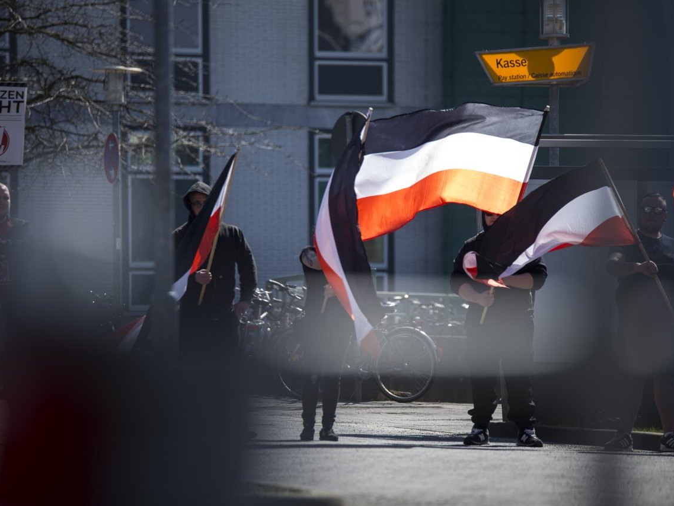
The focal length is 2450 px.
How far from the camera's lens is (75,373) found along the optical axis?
13.5 m

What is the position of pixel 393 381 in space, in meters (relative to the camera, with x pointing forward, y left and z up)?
(25.09, -0.58, -1.31)

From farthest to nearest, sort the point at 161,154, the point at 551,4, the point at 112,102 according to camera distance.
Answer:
the point at 112,102
the point at 551,4
the point at 161,154

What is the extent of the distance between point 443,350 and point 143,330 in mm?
10832

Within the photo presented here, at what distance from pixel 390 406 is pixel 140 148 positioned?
9734mm

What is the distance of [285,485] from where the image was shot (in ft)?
38.8

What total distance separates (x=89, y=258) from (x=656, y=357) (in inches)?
936

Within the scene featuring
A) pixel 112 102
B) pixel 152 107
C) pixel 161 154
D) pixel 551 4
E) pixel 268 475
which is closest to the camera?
pixel 268 475

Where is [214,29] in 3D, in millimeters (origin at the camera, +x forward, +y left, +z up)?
(40373, 2025, 3678)

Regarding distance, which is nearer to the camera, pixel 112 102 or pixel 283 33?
pixel 112 102

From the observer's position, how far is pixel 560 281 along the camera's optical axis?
19.5 metres

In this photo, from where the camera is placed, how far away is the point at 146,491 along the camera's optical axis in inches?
456

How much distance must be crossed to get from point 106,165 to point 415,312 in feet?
14.1

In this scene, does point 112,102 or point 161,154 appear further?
point 112,102

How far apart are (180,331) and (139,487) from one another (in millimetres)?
5842

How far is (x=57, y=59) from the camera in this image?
39.4 metres

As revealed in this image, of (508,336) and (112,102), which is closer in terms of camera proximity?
(508,336)

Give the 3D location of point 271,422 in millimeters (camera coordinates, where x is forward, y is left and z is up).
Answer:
(20328, 542, -1404)

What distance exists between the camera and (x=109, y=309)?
30.9m

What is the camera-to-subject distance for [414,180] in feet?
58.6

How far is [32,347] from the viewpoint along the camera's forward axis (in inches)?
620

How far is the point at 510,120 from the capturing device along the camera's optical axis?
1810 centimetres

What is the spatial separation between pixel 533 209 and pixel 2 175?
749 inches
